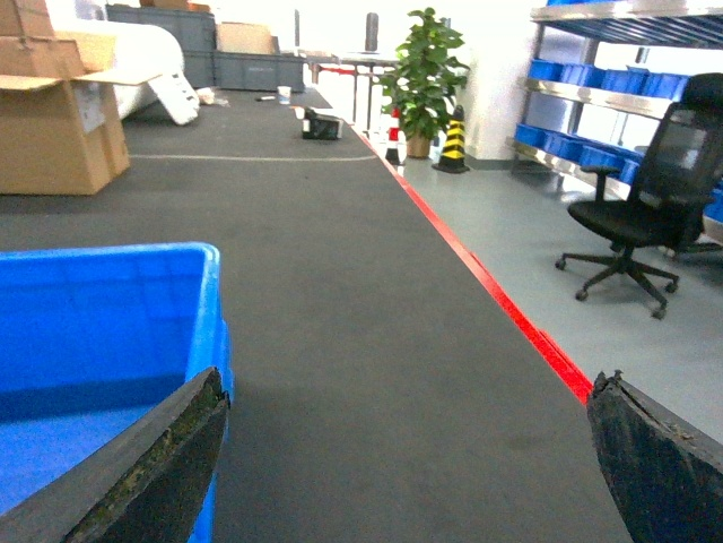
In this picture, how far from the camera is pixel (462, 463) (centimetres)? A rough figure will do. 45 centimetres
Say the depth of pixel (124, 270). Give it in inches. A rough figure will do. 17 inches
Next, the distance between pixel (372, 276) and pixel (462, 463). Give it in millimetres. 401 millimetres
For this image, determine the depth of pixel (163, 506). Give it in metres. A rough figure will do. 0.08 metres
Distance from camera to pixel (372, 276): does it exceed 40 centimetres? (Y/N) Y
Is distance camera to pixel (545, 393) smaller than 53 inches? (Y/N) Y
